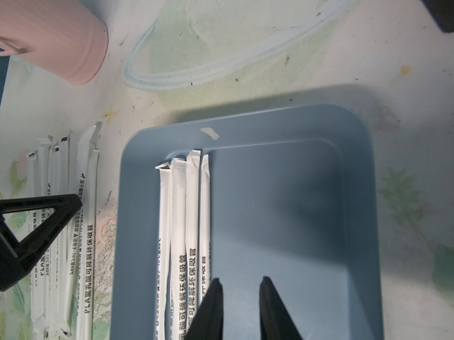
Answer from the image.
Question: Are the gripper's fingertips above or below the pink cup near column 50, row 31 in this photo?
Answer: below

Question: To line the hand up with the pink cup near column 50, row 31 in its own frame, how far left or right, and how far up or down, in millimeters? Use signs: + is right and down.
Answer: -199, -126

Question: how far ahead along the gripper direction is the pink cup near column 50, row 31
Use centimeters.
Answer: 18.2

